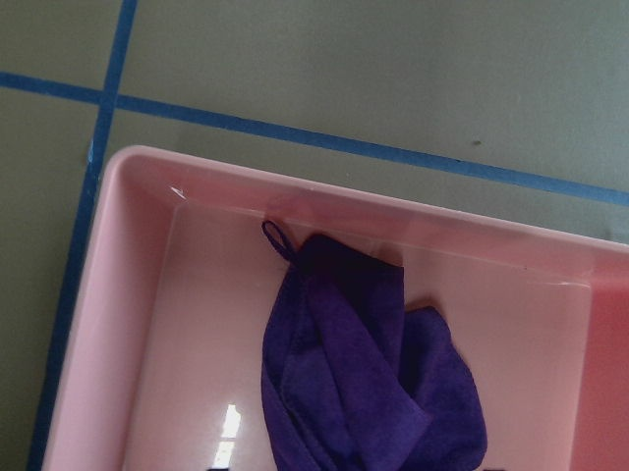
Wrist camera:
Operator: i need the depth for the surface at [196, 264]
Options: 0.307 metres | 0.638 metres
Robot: 0.307 metres
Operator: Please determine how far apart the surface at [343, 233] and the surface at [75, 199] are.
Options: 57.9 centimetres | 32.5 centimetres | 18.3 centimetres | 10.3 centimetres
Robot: 18.3 centimetres
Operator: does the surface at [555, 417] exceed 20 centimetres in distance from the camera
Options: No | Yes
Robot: Yes
